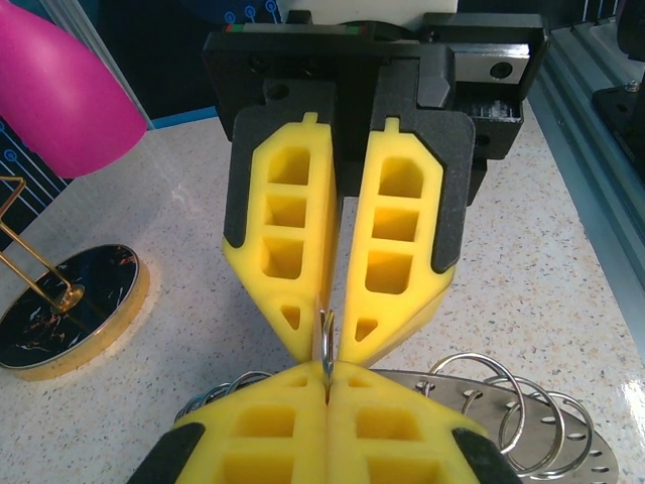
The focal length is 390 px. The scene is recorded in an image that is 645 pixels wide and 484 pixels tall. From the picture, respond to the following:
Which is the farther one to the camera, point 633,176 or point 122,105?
point 633,176

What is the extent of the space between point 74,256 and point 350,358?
45.5 cm

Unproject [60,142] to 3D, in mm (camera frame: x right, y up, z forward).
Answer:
(-188, 71, 279)

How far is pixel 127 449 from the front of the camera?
0.914 ft

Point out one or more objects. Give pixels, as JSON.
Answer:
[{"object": "keyring", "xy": [544, 449]}]

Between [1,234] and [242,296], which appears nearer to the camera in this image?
[242,296]

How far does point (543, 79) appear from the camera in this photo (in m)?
0.477

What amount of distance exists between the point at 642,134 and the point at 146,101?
784 millimetres

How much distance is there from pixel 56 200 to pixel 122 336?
385 millimetres

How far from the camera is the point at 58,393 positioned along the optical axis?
333 mm

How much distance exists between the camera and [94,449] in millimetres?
286

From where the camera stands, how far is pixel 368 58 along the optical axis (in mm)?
104

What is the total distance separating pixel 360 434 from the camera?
0.072 meters

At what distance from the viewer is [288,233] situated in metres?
0.099

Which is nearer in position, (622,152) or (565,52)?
(622,152)

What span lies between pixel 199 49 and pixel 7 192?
0.375 meters

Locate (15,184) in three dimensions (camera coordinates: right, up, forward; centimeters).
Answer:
(-45.3, 8.5, 57.3)

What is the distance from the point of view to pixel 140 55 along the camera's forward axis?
2.314 ft
